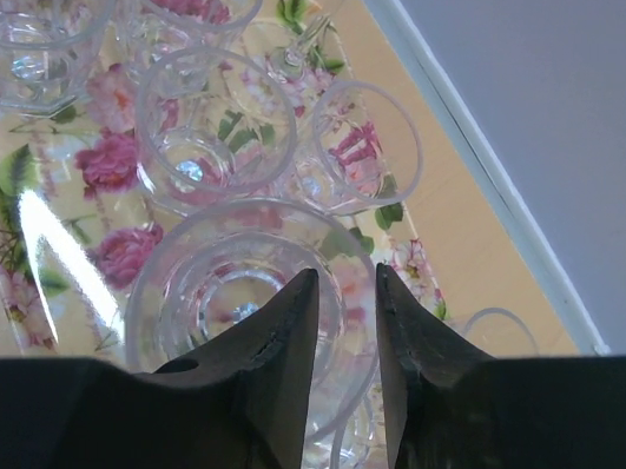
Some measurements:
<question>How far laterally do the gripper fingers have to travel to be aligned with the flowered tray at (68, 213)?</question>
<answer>About 128 mm to the left, I think.</answer>
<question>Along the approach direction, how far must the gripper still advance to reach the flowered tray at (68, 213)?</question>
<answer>55 mm or so.</answer>
